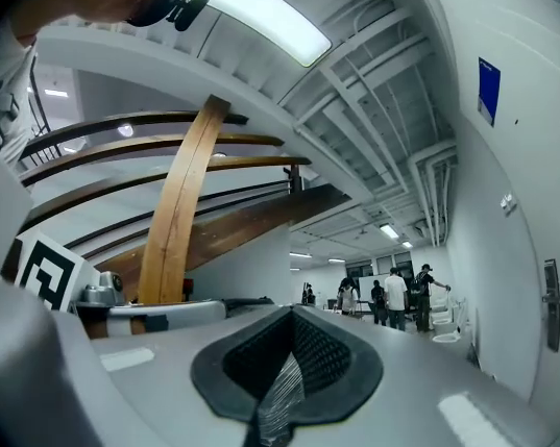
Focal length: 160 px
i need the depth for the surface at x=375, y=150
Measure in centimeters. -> about 145.7 centimeters
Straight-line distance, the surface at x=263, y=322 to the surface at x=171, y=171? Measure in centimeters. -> about 70.0 centimeters
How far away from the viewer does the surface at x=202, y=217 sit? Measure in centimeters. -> about 199.6 centimeters
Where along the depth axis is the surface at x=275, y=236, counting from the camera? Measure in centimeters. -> about 269.3 centimeters
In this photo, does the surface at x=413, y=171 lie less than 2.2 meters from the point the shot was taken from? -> yes
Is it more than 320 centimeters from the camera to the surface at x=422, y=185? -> no
